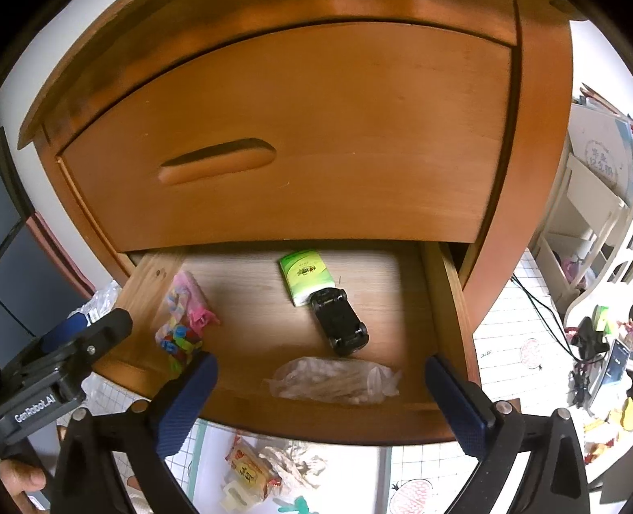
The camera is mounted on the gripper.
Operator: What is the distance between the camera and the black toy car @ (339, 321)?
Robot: 21.9 centimeters
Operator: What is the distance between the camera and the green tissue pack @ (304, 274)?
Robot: 26.7 centimeters
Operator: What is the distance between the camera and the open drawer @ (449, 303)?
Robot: 18.3 centimeters
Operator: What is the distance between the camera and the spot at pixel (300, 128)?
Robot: 12.8 centimeters
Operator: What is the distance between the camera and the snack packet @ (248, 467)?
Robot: 24.0 centimeters
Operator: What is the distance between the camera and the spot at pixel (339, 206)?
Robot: 16.4 centimeters
